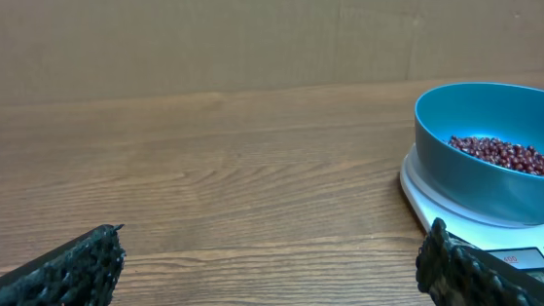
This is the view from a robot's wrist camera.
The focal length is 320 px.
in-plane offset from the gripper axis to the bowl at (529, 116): right by 10.4 inches and down by 2.2 inches
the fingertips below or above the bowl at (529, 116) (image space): below
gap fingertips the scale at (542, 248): 11.1 inches
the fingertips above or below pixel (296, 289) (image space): above
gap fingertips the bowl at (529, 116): 14.0 inches
